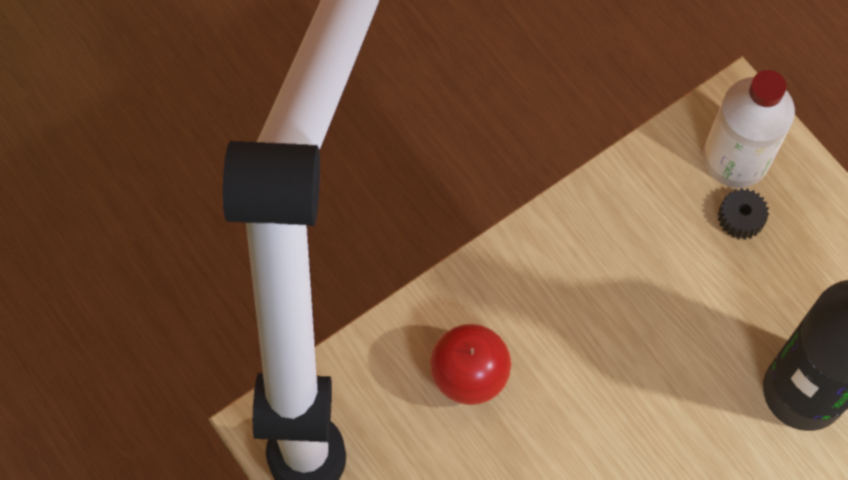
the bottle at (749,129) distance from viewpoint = 4.5 ft
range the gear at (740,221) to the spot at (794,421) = 0.6 ft
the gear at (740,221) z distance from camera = 4.7 ft
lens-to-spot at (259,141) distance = 3.3 ft
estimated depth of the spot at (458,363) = 4.4 ft
